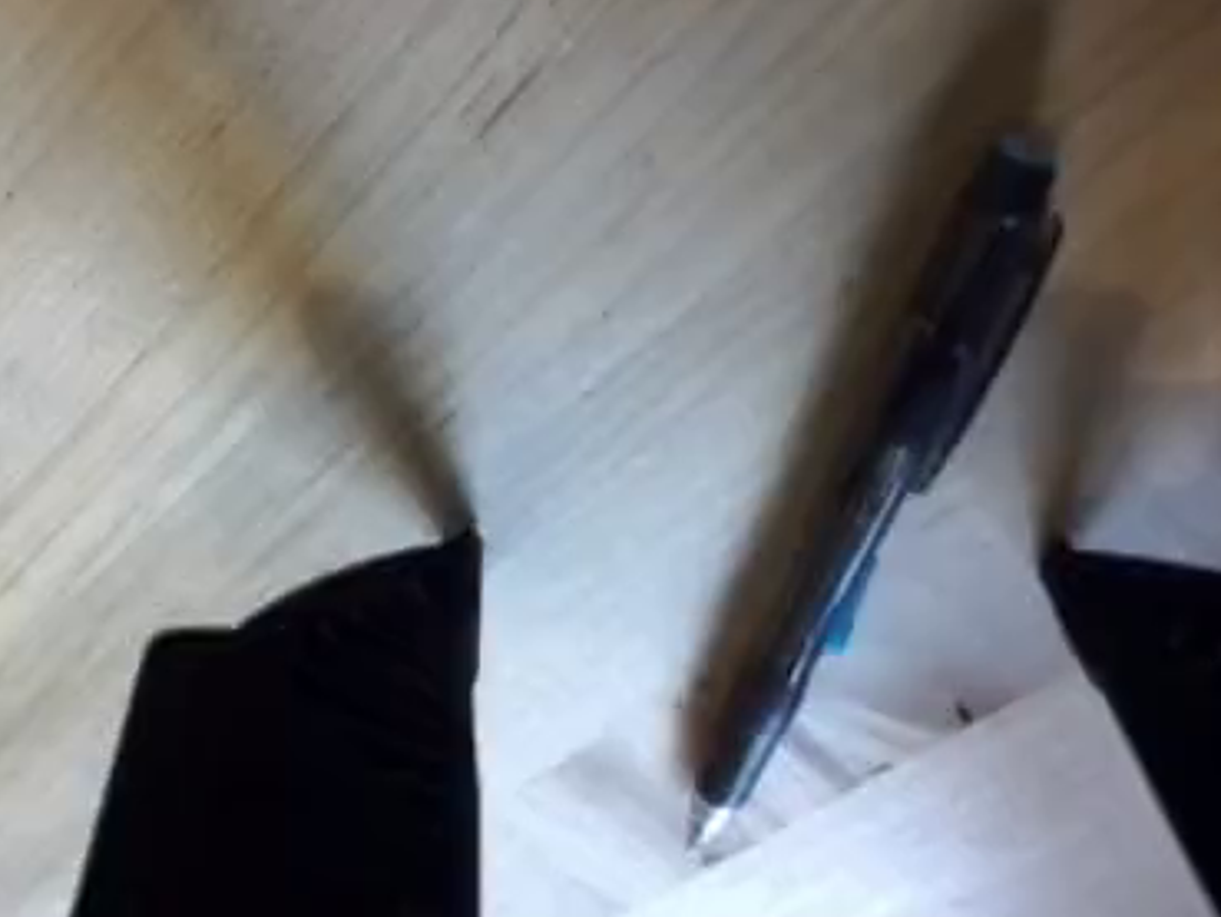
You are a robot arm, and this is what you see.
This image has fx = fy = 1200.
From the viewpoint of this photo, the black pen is 174 millimetres away.
